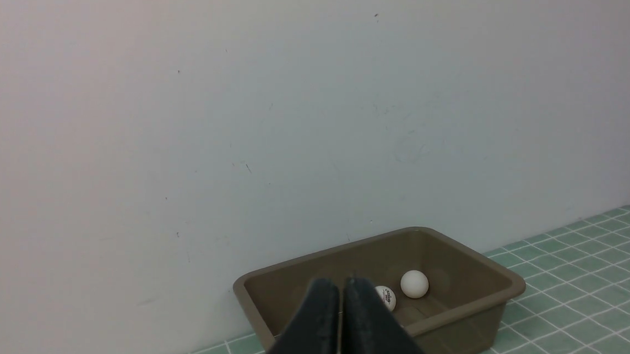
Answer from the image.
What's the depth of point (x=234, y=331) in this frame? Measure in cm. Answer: 69.4 centimeters
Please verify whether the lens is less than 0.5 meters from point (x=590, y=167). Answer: Nope
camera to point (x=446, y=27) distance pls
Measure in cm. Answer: 71.0 centimeters
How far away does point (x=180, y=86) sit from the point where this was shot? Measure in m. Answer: 0.589 meters
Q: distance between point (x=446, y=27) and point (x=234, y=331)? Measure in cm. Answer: 52.4 centimeters
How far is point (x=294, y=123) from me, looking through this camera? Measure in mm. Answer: 655 millimeters
